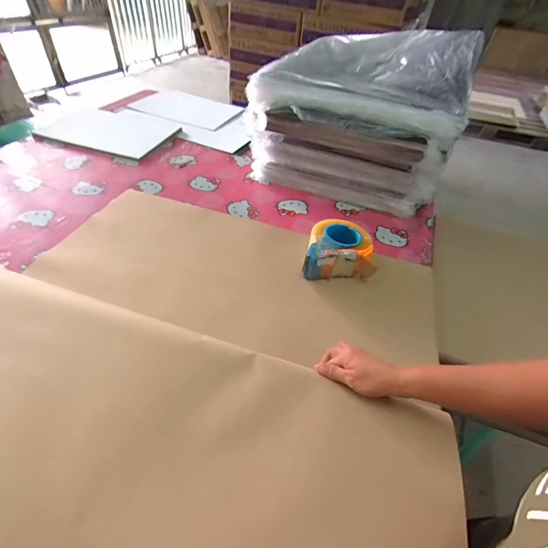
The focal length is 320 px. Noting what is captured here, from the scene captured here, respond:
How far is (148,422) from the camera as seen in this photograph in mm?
405

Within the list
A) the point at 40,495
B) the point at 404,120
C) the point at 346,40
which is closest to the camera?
the point at 40,495

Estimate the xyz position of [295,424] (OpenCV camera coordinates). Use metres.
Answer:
(0.028, 0.198, 0.424)

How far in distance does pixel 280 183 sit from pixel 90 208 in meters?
0.486

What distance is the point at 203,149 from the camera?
102.8cm

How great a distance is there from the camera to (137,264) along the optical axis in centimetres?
68.1

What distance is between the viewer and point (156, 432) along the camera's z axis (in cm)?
40.1

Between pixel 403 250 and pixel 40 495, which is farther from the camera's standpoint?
pixel 403 250

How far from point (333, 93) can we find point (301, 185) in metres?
0.231

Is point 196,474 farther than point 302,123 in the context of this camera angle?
No

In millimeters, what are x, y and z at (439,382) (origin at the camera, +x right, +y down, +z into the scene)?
(205, 133, 399)

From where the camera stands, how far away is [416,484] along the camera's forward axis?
1.251ft

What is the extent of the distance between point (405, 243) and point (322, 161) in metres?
0.292

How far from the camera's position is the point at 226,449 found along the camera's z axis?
40.9cm

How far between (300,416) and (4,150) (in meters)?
1.089

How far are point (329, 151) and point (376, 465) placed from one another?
678 millimetres

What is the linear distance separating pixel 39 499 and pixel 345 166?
2.679 ft

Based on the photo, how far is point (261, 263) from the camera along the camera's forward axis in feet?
2.200

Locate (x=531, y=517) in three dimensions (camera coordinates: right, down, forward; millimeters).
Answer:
(179, 169, 224)

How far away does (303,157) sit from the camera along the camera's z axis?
83.9 centimetres

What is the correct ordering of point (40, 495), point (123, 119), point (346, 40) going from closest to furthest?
point (40, 495) → point (346, 40) → point (123, 119)

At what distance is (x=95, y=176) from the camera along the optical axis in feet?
2.858

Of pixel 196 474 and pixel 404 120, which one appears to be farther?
pixel 404 120
